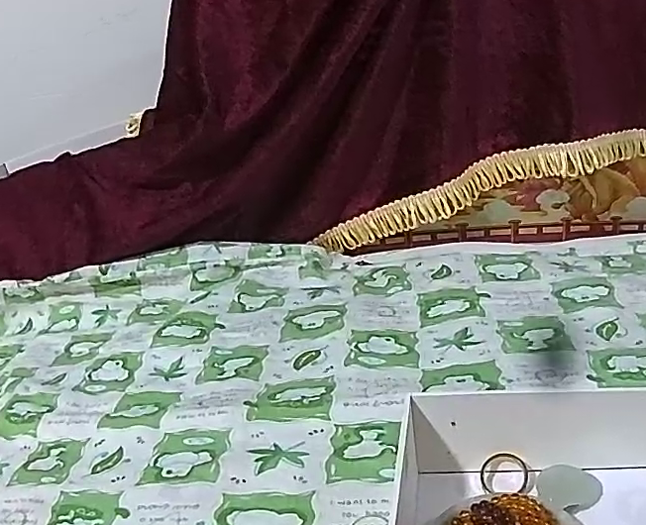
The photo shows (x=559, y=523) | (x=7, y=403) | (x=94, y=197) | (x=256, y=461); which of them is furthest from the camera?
(x=94, y=197)

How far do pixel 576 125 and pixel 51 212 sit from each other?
17.10 inches

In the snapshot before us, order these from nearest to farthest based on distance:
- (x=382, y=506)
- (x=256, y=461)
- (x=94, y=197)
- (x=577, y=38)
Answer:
(x=382, y=506) < (x=256, y=461) < (x=577, y=38) < (x=94, y=197)

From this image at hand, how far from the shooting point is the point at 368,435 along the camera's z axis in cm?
29.2

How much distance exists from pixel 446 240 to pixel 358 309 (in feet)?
0.48

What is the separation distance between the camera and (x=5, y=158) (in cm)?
82.6

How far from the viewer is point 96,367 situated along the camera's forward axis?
41.0cm

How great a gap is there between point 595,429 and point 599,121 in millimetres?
305

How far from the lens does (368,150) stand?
48.8 centimetres

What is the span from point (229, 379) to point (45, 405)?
13.3cm

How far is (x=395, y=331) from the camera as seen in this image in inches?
15.23

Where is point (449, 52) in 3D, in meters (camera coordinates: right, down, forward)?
(0.092, -0.168, 0.451)

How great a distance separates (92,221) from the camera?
48.5cm

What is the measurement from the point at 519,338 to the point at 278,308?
177 mm

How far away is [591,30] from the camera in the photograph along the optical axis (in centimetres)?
42.8

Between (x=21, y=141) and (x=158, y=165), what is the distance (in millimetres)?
485

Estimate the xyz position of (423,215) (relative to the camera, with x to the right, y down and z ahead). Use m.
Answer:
(0.081, -0.040, 0.496)

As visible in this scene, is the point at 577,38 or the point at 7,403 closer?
the point at 7,403

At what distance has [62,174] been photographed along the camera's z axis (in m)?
0.48

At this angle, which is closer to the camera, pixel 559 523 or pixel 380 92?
pixel 559 523

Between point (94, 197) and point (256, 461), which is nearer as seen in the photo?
point (256, 461)

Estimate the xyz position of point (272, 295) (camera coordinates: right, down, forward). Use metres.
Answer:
(-0.038, 0.025, 0.468)

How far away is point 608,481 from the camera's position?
0.23 metres
